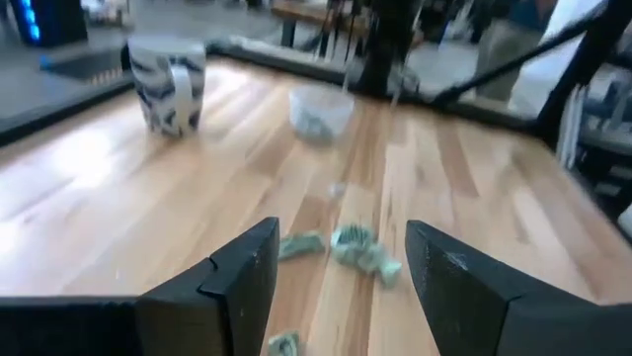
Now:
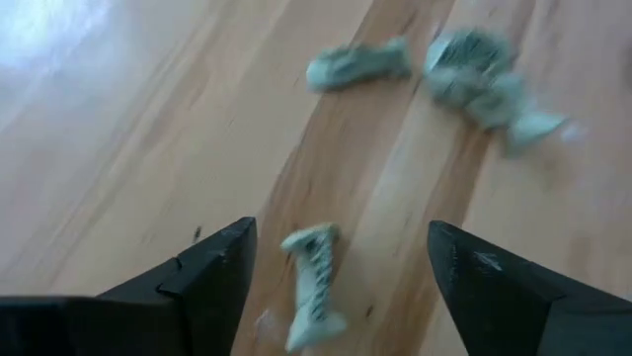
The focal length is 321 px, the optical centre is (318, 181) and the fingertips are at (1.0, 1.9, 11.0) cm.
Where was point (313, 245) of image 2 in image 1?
[284, 344]
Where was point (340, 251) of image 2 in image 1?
[301, 349]
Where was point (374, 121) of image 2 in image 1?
[308, 276]
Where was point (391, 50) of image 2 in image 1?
[312, 237]
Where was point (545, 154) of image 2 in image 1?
[404, 285]
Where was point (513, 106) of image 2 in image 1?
[379, 259]
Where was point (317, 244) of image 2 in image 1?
[287, 342]
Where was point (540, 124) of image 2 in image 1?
[394, 265]
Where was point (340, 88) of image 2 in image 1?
[287, 259]
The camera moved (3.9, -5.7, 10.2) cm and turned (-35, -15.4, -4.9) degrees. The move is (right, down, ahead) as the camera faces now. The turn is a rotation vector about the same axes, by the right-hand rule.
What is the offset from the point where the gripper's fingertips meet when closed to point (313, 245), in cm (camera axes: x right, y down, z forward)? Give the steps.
In image 1: (284, 344)
Lens distortion: small
Corrected for the turn = (284, 344) rotated by (35, 15.4, 4.9) degrees = (368, 135)
Disparity in y = 135 - 245 = -110 px
Pixels from centre = 135 - 181 = -46 px
Depth = (focal length * move down - pixels from centre * move ahead) / disparity = (321 * (-5.7) - (-46) * 10.2) / (-110) = (-1829.7 - (-469.2)) / (-110) = -1360.5 / (-110) = 12.4 cm
Right of the camera = (x - centre x) * depth / focal length = (313 - 318) * 12.4 / 321 = -0.2 cm
Down from the camera = (y - centre y) * depth / focal length = (245 - 181) * 12.4 / 321 = 2.5 cm
Offset = (right, down, depth) - fingertips = (-0.2, 2.5, 12.4) - (1.0, 1.9, 11.0) = (-1.2, 0.6, 1.4) cm
Is that point where the fingertips would close? maybe
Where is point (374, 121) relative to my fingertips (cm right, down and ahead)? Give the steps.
In image 1: (308, 276)
Lens distortion: small
Corrected for the turn = (308, 276) rotated by (35, 15.4, 4.9) degrees = (399, 75)
Disparity in y = 75 - 121 = -46 px
Pixels from centre = 75 - 181 = -106 px
Depth = (focal length * move down - pixels from centre * move ahead) / disparity = (321 * (-5.7) - (-106) * 10.2) / (-46) = (-1829.7 - (-1081.2)) / (-46) = -748.5 / (-46) = 16.3 cm
Right of the camera = (x - centre x) * depth / focal length = (374 - 318) * 16.3 / 321 = 2.8 cm
Down from the camera = (y - centre y) * depth / focal length = (121 - 181) * 16.3 / 321 = -3.0 cm
Offset = (right, down, depth) - fingertips = (2.8, -3.0, 16.3) - (1.0, 1.9, 11.0) = (1.8, -4.9, 5.3) cm
Is that point where the fingertips would close? no
